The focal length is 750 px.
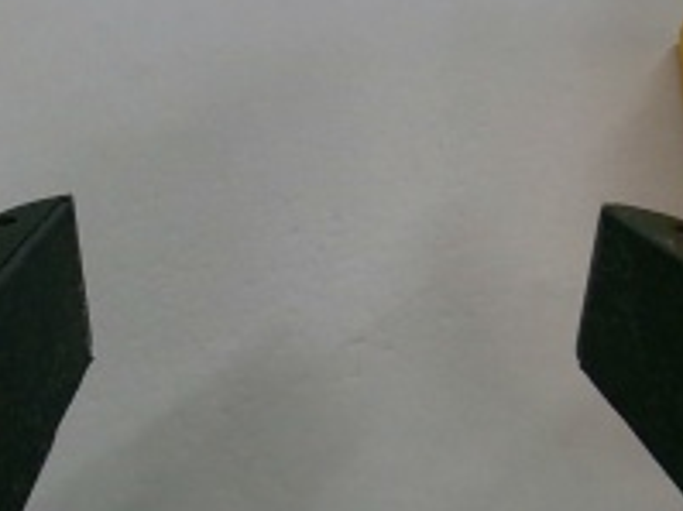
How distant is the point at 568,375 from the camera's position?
14.2 centimetres

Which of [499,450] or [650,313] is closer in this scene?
[650,313]

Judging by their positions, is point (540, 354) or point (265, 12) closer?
point (540, 354)

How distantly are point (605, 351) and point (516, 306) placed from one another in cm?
4.5

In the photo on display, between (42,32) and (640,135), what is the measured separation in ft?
0.461

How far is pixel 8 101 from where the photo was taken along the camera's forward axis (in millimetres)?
165

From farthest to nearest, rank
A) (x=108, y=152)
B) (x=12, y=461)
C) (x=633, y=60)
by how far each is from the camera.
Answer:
(x=633, y=60) → (x=108, y=152) → (x=12, y=461)

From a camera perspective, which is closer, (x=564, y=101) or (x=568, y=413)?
(x=568, y=413)

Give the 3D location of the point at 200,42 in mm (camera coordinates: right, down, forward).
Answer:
(-34, -51, 176)

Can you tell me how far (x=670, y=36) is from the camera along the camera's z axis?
0.611 ft

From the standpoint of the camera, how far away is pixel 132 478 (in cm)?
12.7

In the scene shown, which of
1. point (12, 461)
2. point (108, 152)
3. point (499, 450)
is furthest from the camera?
point (108, 152)

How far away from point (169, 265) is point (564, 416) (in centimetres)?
8.0

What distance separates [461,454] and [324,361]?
30 mm

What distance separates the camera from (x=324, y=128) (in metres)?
0.166

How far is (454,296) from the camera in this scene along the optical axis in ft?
0.488

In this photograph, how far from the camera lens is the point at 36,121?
16.2 cm

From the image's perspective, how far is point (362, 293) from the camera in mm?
148

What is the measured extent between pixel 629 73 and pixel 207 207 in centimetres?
10.3

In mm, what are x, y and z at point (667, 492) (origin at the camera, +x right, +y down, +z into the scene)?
(57, 41, 133)

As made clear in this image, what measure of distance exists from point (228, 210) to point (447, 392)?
58 millimetres

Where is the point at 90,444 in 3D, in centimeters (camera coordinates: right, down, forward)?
(-4.5, 3.4, 12.9)

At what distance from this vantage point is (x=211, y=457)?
13.0cm
